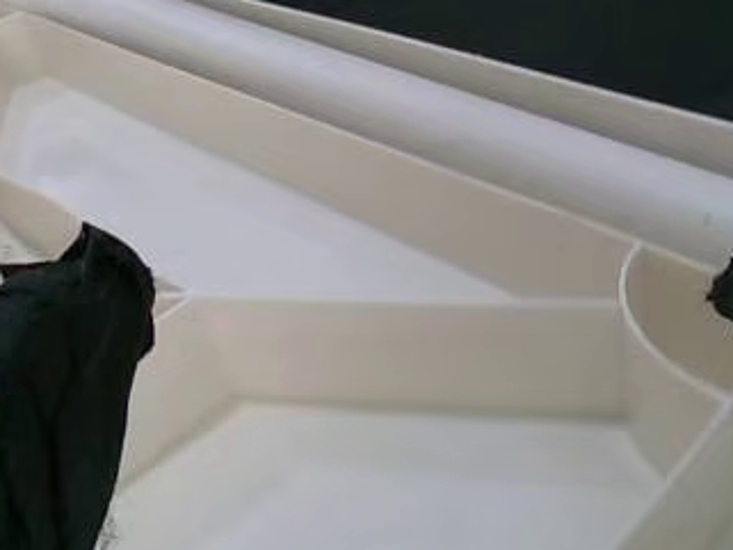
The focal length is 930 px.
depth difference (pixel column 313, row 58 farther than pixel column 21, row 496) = 9.0 inches.
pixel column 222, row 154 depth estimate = 12.4 inches.
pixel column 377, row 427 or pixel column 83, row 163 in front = Pixel column 377, row 427.
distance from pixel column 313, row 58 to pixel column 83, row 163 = 3.6 inches.
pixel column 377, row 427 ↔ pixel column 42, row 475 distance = 5.2 inches.
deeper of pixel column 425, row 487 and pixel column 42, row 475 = Pixel column 425, row 487.
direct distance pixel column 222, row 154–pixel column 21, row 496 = 9.8 inches.
